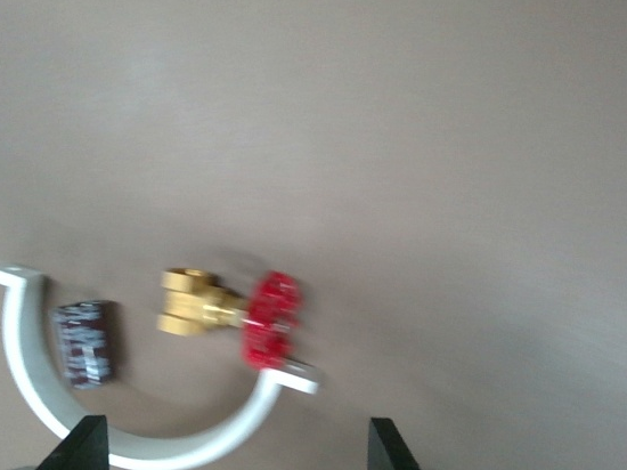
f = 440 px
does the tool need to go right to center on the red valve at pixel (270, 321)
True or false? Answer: true
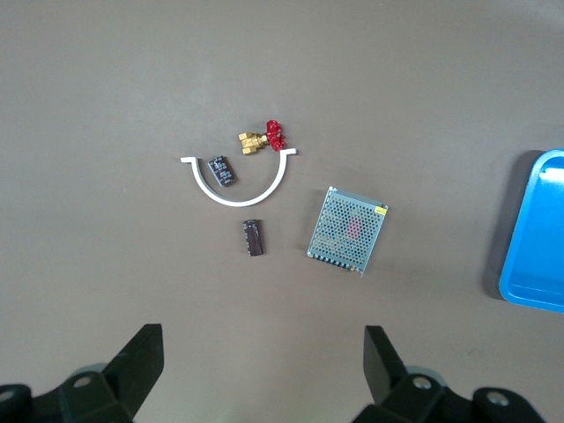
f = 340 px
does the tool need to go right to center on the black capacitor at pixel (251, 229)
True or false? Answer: false
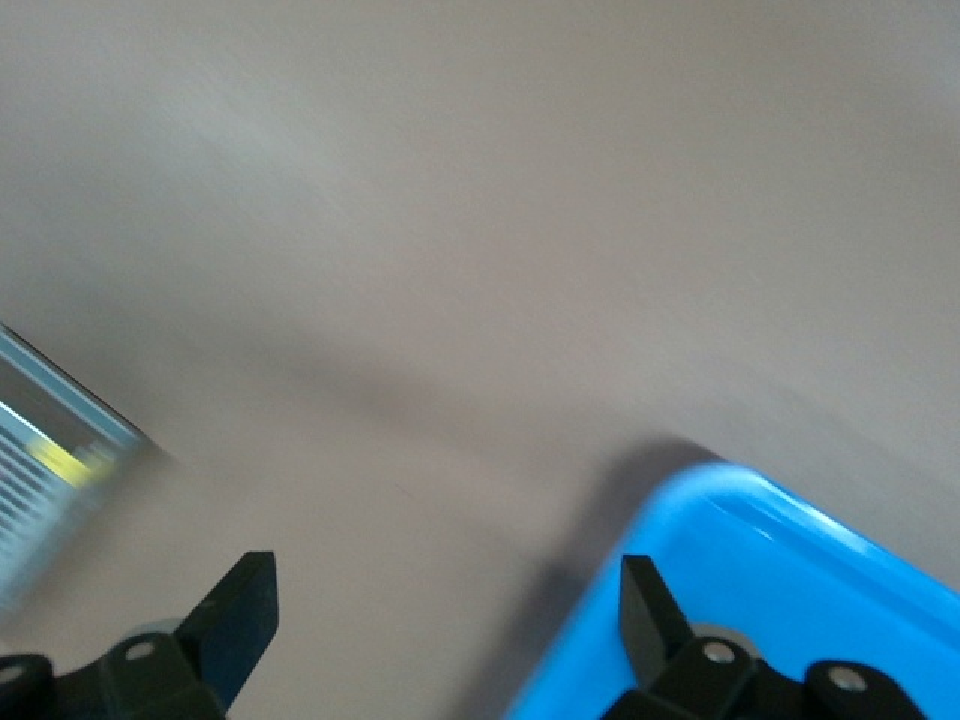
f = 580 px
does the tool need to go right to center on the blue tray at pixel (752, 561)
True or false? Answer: true
